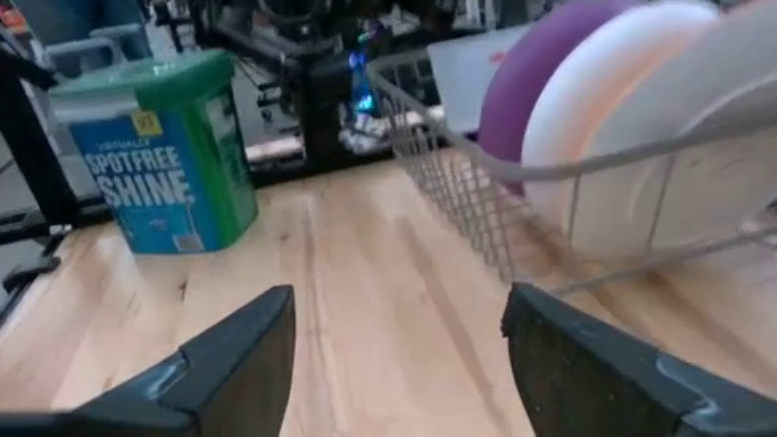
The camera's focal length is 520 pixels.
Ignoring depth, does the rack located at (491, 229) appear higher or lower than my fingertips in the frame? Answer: The rack located at (491, 229) is higher in the frame.
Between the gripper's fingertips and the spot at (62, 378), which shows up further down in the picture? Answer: The spot at (62, 378) is further down in the picture.
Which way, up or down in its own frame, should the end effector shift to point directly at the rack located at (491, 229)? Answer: It's down.
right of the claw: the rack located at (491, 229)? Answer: yes
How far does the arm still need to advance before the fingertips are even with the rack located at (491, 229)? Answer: 0.380 m more.
